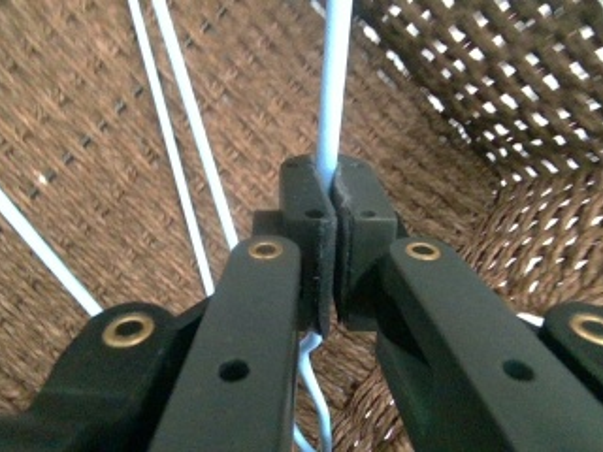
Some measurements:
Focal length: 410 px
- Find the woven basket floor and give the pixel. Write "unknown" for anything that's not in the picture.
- 36,142
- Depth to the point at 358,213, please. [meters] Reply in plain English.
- About 0.089 m from the camera.
